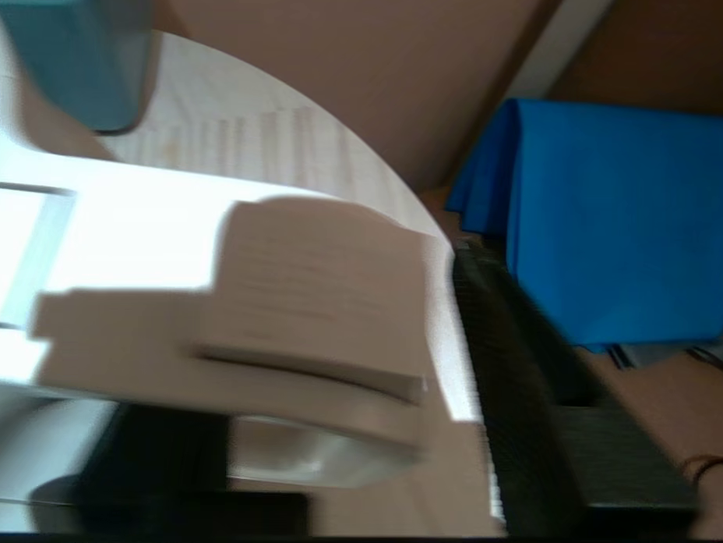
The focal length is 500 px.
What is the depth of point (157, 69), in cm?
31.6
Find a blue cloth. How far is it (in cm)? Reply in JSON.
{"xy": [615, 188], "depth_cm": 49.2}
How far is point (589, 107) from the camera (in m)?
0.511
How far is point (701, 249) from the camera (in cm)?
51.5
